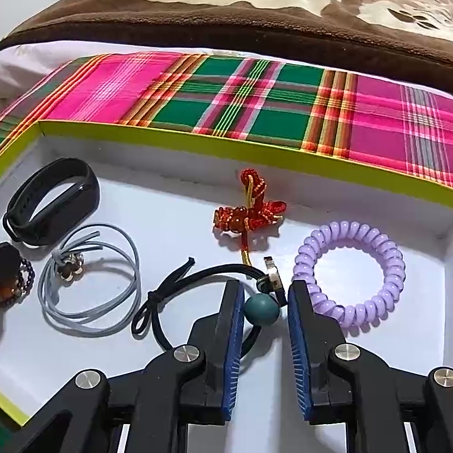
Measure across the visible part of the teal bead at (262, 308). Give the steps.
Physical size ≈ 1.3 cm
Edge pixels: (249, 322), (273, 298)
Apparent size = √((273 − 249)² + (322 − 298)²) = 34 px
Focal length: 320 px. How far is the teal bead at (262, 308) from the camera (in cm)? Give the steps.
Distance = focal length × physical size / apparent size = 320 × 1.3 / 34 = 12.2 cm
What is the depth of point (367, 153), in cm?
20.0
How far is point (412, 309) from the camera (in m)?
0.13
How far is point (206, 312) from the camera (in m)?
0.13
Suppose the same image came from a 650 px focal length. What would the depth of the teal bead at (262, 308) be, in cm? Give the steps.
Distance = focal length × physical size / apparent size = 650 × 1.3 / 34 = 24.9 cm
